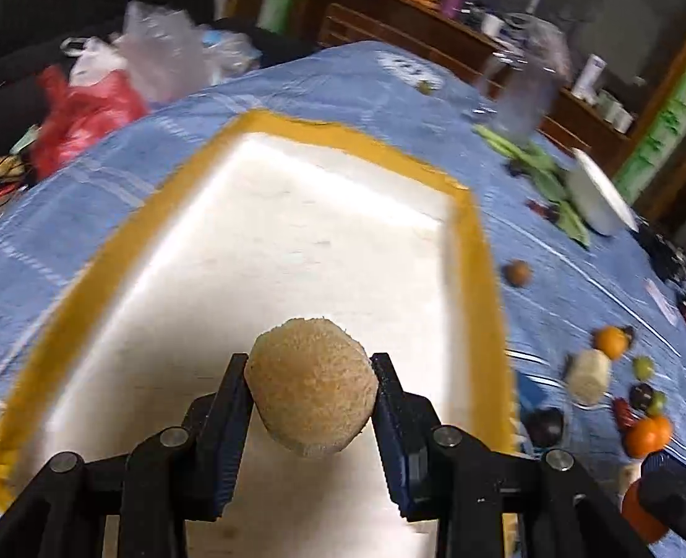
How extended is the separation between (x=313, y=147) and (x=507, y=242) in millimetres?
193

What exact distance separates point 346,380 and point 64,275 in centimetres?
15.2

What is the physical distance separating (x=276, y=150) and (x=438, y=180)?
12.8cm

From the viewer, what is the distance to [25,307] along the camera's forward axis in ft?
0.433

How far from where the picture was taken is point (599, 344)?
0.952 ft

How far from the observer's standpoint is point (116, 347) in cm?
15.1

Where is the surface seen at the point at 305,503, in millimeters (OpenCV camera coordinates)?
(-14, 97, 144)

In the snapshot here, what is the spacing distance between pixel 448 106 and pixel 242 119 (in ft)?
1.275

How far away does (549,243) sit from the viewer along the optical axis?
356 mm

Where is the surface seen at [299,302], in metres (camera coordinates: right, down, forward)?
(-0.024, 0.013, 0.211)

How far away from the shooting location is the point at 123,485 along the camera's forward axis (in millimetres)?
59

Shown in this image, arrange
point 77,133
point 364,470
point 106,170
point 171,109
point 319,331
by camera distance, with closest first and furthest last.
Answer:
1. point 319,331
2. point 364,470
3. point 106,170
4. point 171,109
5. point 77,133

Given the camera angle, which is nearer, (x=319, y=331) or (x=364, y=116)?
(x=319, y=331)

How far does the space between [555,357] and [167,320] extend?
276mm

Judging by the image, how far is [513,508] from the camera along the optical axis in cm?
6.7

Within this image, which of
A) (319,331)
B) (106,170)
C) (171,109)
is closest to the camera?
(319,331)

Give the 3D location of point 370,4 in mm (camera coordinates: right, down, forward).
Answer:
(109, -872, 986)

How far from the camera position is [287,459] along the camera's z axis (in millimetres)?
154

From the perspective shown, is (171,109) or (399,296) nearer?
(399,296)

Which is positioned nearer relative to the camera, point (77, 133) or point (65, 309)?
point (65, 309)

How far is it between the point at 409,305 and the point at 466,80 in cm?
106.2

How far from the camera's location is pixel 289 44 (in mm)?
1056

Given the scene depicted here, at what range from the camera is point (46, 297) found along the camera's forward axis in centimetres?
14.1
